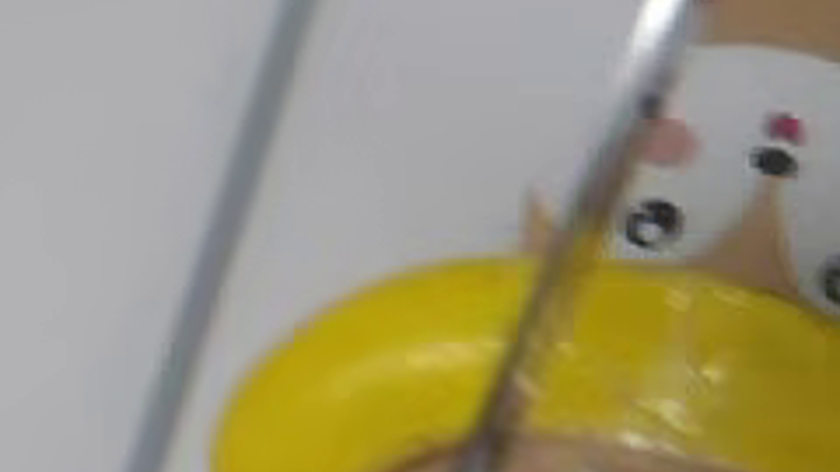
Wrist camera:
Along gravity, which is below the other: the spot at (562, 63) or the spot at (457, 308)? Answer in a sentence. It's the spot at (562, 63).
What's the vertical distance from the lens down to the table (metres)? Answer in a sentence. It's 0.354 meters up.
